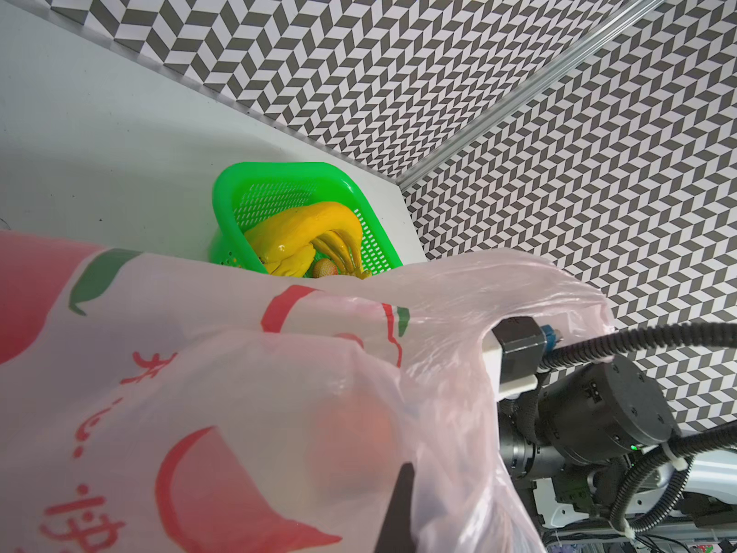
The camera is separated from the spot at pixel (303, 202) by 48.3 cm.
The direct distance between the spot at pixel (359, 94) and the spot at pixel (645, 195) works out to 62.8 cm.
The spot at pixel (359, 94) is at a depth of 61.8 cm.
